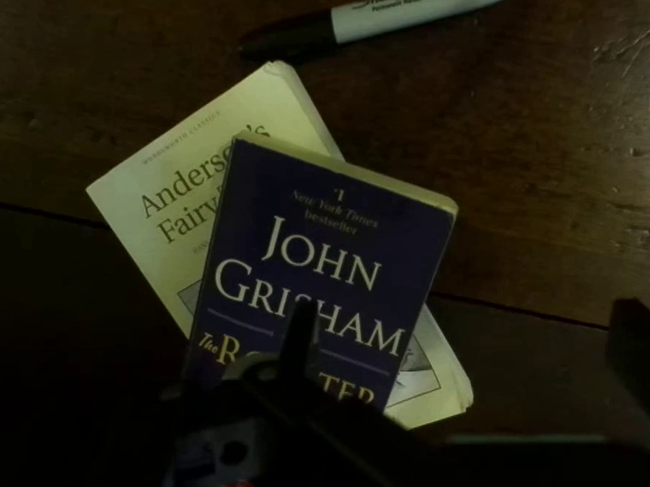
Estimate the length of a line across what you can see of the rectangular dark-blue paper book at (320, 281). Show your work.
True size ≈ 10.4 cm
Endpoints: (208, 255), (422, 305)
Apparent size = √((422 - 208)² + (305 - 255)²) = 220 px
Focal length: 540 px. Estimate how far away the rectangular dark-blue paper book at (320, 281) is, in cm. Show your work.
Distance = focal length · true size / apparent size = 540 · 10.4 / 220 = 25.5 cm
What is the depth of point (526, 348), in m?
0.301
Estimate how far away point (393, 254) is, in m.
0.244
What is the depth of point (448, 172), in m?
0.287
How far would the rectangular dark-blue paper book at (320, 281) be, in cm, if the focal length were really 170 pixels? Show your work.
Distance = focal length · true size / apparent size = 170 · 10.4 / 220 = 8.0 cm
